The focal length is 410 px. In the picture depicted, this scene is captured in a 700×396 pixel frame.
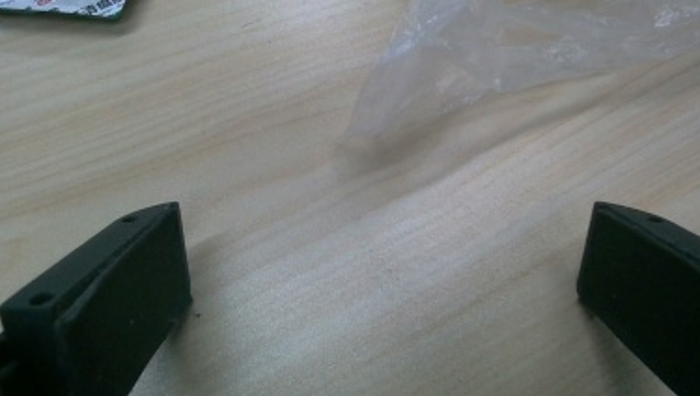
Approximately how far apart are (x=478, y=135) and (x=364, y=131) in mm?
34

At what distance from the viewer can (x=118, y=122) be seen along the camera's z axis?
12.1 centimetres

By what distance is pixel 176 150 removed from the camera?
0.384ft

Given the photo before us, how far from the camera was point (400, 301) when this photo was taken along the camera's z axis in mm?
100

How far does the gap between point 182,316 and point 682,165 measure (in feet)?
0.473

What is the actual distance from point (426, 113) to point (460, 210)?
0.033 metres

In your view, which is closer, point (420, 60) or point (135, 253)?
point (135, 253)

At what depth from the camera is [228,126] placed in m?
0.121

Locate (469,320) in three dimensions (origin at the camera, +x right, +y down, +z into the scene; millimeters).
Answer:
(29, 29, 99)

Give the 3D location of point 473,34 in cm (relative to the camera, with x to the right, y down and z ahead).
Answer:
(4.2, -5.6, 13.9)

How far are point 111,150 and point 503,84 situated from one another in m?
0.122

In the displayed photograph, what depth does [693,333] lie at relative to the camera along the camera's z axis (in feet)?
0.214

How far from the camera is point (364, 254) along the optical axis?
0.105 m

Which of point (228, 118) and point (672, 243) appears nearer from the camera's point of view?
point (672, 243)

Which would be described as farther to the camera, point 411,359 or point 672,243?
point 411,359

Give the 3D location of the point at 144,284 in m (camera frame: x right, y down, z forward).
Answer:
(-0.035, 0.015, 0.069)

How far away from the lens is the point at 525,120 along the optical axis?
0.409ft

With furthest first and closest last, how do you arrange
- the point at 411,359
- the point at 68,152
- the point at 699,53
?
the point at 699,53, the point at 68,152, the point at 411,359

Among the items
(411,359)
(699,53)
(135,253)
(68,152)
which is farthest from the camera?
(699,53)

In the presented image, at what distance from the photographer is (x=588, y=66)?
0.441ft

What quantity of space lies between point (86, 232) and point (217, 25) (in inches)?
3.20

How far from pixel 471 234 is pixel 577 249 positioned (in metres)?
0.028

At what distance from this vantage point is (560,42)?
13.9 centimetres
